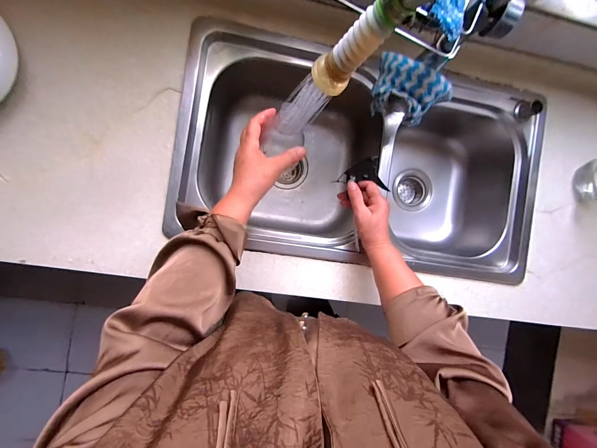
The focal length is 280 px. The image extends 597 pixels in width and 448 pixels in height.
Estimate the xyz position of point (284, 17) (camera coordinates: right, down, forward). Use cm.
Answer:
(-2.8, -42.6, 57.4)

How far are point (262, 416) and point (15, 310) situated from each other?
5.798 ft

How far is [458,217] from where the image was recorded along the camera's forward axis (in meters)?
0.718

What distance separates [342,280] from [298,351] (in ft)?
0.943

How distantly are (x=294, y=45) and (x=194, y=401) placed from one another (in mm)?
582

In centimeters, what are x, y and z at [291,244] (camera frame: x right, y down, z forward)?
(-1.3, 3.9, 52.7)

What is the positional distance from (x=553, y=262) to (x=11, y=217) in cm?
103.2

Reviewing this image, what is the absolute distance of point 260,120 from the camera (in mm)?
413

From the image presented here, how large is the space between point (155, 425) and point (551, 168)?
809 mm

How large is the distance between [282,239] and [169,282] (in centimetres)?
24.3

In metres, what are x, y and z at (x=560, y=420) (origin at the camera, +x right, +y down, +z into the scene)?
(1.367, 1.023, 1.453)

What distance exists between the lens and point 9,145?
457 mm

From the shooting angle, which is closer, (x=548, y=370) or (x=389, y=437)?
(x=389, y=437)

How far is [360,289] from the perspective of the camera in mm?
543

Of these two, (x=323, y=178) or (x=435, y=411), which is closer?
(x=435, y=411)

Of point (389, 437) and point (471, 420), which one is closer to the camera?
point (389, 437)

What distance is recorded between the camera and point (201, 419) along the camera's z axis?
0.204m

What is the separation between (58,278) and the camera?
4.915 feet

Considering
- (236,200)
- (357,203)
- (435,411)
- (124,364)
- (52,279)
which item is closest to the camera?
(435,411)

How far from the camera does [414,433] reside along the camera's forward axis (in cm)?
20.3

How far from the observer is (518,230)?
0.592 m

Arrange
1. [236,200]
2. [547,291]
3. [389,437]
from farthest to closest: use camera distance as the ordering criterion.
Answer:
[547,291]
[236,200]
[389,437]

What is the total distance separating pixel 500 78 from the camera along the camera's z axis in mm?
605
